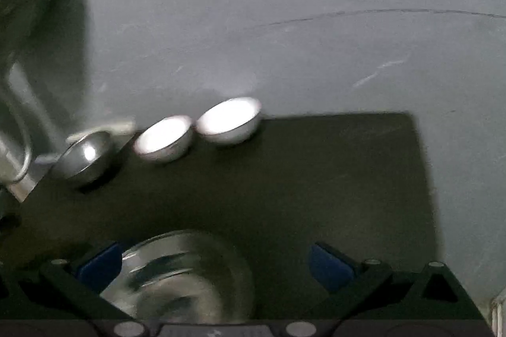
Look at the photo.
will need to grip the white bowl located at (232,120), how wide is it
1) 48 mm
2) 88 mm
2
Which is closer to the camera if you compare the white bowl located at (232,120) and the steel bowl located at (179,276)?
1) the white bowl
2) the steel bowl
2
